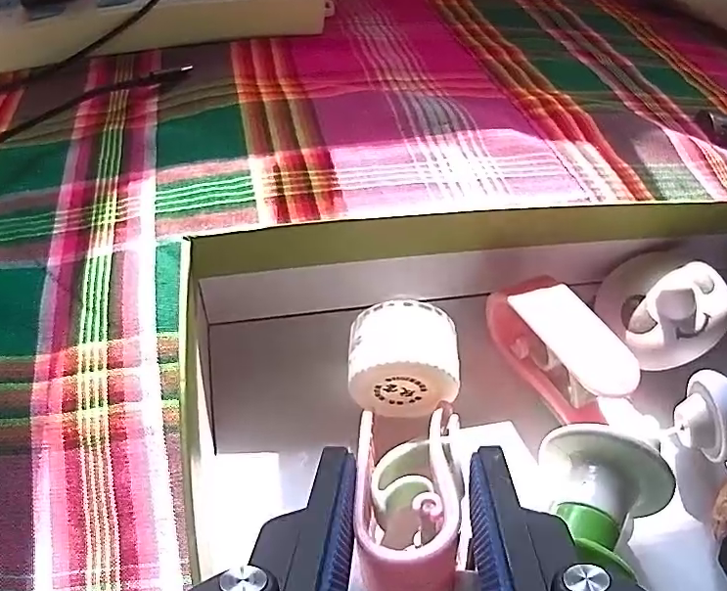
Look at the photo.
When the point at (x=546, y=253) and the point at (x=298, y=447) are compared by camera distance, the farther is the point at (x=546, y=253).
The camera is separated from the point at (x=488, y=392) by 6.3 inches.
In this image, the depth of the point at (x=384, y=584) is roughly 4.3 inches.
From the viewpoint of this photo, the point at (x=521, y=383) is 6.4 inches away.
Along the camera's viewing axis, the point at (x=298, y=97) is 10.0 inches out.
